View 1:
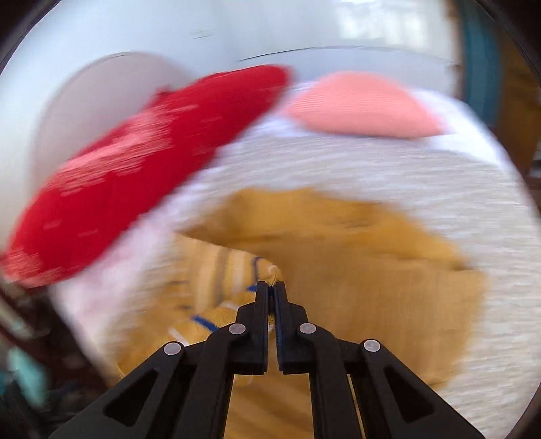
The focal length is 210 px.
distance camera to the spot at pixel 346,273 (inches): 10
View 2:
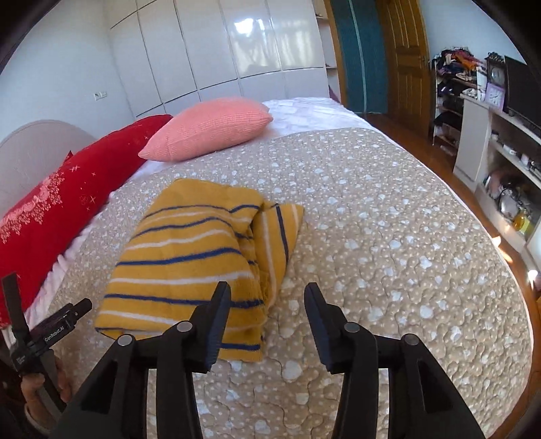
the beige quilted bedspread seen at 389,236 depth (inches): 9
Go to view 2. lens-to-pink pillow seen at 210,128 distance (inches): 20
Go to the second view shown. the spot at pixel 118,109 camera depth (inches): 59
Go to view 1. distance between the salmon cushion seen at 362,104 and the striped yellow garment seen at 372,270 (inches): 15
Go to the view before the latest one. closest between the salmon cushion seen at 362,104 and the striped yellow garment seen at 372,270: striped yellow garment
